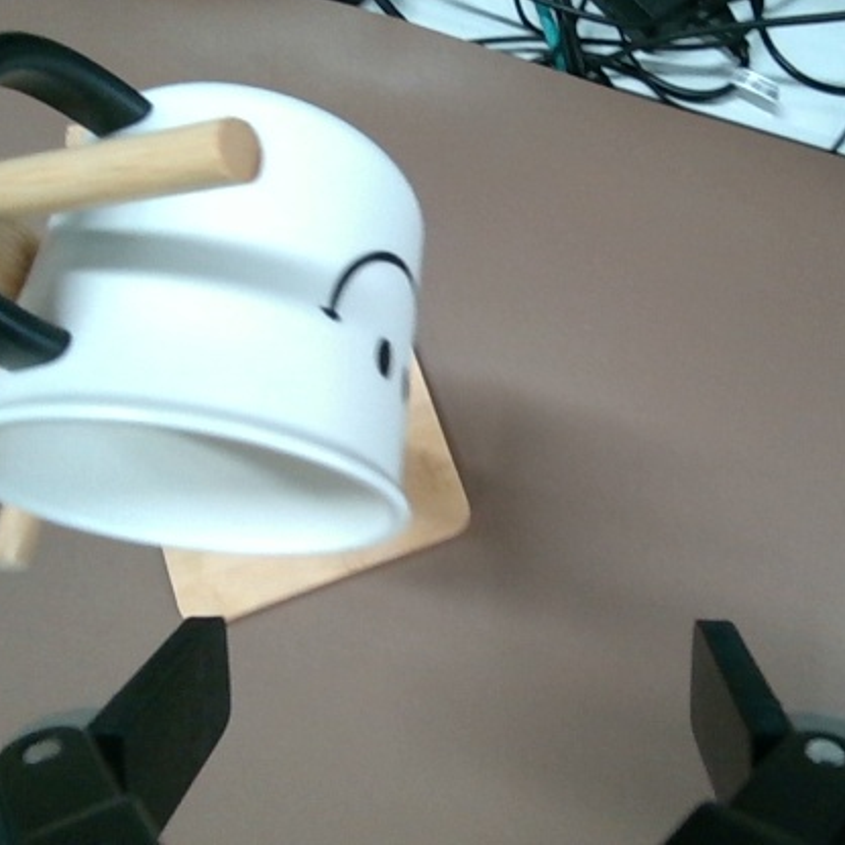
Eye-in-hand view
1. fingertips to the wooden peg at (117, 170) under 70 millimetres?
No
